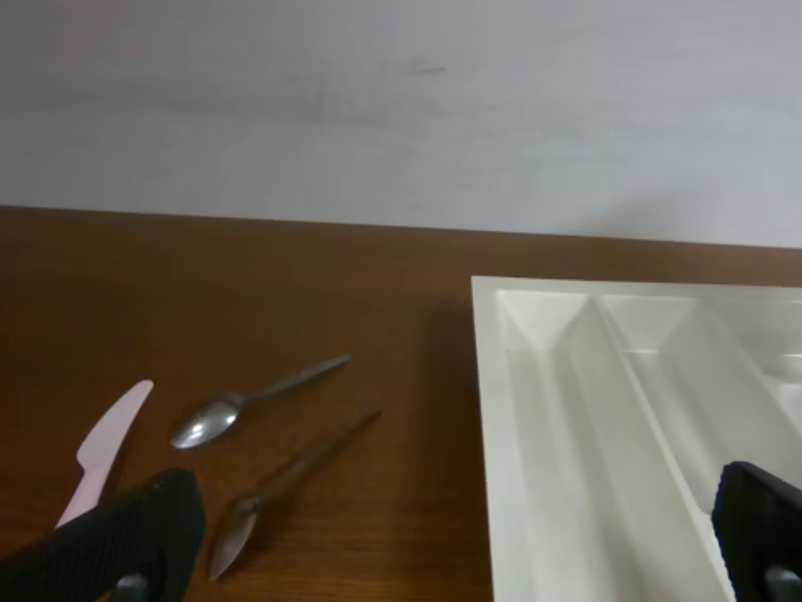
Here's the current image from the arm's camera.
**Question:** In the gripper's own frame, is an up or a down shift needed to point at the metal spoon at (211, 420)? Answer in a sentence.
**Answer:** Go down.

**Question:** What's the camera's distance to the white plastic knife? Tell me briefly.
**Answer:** Looks like 32 cm.

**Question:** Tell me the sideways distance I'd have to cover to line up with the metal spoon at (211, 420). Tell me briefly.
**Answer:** From here, 15 cm to the left.

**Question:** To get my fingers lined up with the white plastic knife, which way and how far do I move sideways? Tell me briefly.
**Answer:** Something like 21 cm to the left.

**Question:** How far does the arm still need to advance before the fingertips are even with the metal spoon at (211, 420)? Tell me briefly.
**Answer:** 19 cm in the pointing direction.

